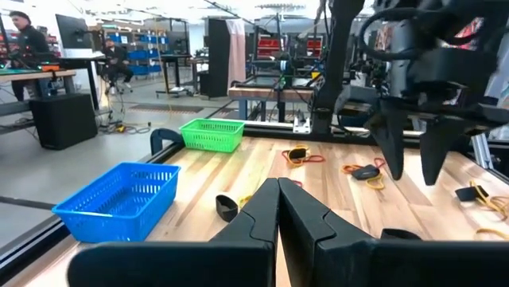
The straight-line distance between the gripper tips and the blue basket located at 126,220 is 267 millimeters.
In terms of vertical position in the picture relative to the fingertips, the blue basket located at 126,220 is further down.
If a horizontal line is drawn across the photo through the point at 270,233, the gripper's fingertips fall above it.
